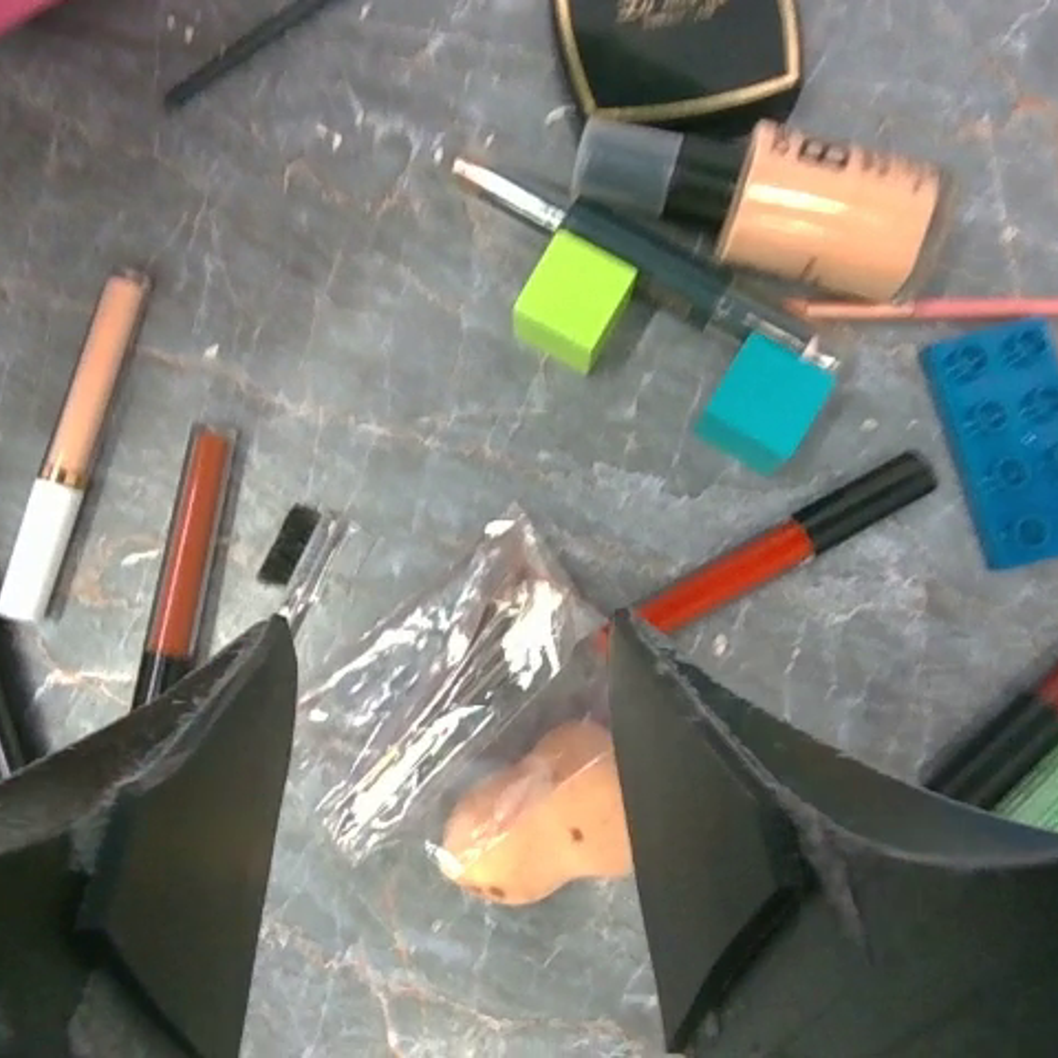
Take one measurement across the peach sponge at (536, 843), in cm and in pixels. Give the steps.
True span ≈ 3.3 cm
Endpoints: (514, 764), (551, 893)
Span in pixels = sqrt((551 - 514)^2 + (893 - 764)^2) = 134 px
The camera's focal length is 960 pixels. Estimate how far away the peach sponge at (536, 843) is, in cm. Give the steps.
Depth = focal length * true span / span in pixels = 960 * 3.3 / 134 = 23.6 cm
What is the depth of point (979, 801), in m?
0.241
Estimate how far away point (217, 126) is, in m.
0.291
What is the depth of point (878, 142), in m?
0.274
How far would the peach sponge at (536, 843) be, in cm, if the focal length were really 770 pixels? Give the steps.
Depth = focal length * true span / span in pixels = 770 * 3.3 / 134 = 19.0 cm
